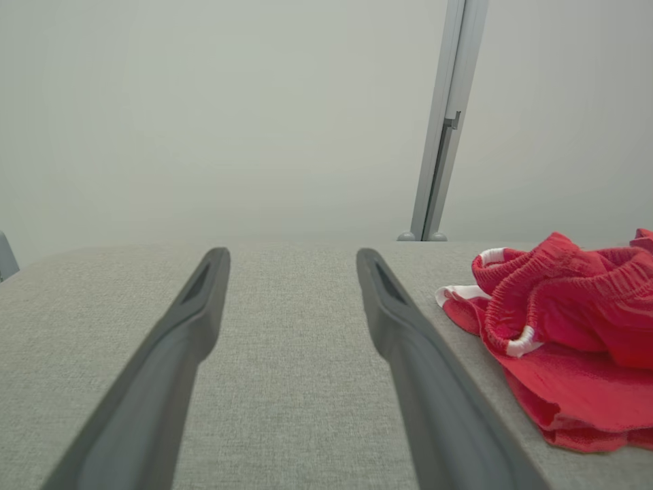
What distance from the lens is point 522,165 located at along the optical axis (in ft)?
2.331

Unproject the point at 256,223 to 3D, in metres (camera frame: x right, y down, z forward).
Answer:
(-0.159, -0.048, 0.743)

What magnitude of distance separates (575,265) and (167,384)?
246 millimetres

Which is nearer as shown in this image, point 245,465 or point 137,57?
point 245,465

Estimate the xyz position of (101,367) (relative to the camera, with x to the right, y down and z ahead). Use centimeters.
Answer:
(-17.2, 9.5, 24.2)

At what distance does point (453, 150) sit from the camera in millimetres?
689

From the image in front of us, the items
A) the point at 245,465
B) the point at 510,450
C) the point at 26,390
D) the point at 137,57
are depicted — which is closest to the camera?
the point at 510,450

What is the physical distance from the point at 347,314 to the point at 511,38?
0.608m

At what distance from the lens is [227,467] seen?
18.7 centimetres

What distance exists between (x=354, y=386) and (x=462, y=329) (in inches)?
4.46

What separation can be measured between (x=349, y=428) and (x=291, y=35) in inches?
23.99

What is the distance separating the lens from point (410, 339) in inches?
2.92

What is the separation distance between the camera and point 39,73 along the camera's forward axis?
56.7 cm

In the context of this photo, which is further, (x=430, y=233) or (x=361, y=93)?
(x=430, y=233)

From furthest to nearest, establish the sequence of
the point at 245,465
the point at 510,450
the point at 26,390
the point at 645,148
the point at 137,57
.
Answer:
the point at 645,148
the point at 137,57
the point at 26,390
the point at 245,465
the point at 510,450

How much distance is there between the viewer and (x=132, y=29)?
1.795 feet

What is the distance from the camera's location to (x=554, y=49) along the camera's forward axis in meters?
0.606

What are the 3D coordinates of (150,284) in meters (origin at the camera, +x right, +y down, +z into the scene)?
(-0.190, 0.043, 0.347)

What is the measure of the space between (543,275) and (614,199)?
73.3 centimetres

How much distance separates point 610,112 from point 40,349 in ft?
3.161

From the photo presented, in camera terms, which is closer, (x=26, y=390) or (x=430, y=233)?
(x=26, y=390)

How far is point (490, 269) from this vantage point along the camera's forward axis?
0.258 metres

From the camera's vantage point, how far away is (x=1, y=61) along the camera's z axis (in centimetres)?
55.2
